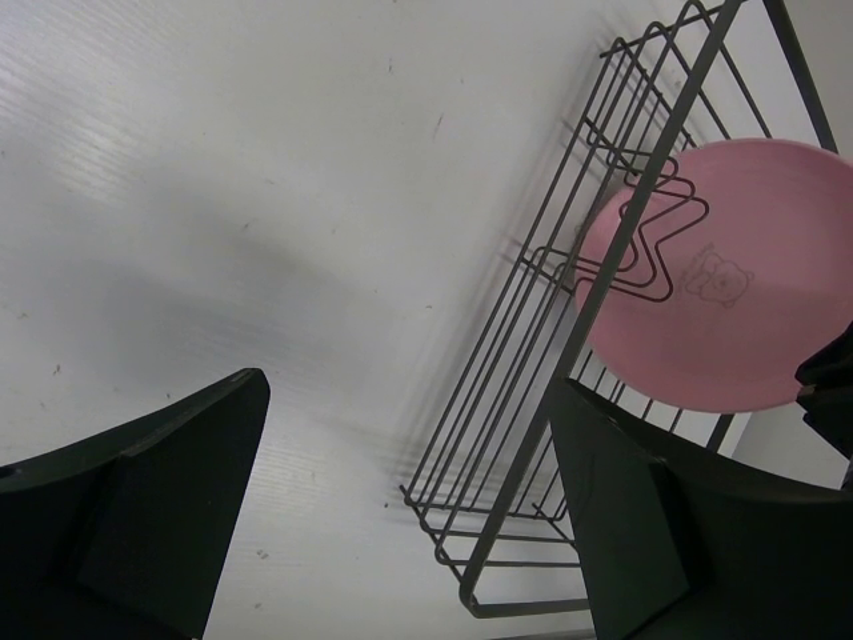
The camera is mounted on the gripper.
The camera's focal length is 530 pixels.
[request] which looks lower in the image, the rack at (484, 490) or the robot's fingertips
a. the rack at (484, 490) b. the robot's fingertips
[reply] a
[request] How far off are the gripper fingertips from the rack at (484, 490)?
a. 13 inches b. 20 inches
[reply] a
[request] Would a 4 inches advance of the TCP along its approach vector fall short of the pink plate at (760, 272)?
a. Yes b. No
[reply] a
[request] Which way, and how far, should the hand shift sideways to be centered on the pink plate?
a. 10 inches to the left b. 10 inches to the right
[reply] b
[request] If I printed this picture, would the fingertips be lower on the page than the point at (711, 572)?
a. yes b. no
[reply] b
